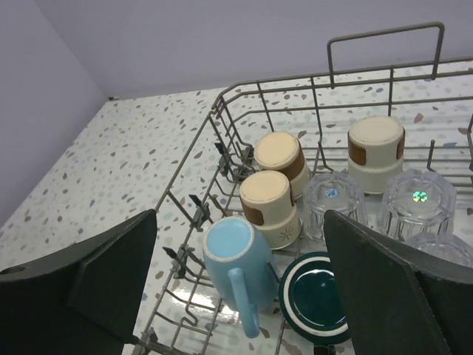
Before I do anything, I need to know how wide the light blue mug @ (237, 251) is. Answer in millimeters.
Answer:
71 mm
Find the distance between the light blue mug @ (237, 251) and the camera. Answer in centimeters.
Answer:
29.5 cm
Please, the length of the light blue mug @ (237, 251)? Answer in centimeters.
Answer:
11.8 cm
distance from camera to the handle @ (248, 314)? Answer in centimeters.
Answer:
29.2 cm
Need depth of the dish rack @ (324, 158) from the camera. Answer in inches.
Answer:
20.1 in
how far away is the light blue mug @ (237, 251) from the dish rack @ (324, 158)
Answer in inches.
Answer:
11.2 in
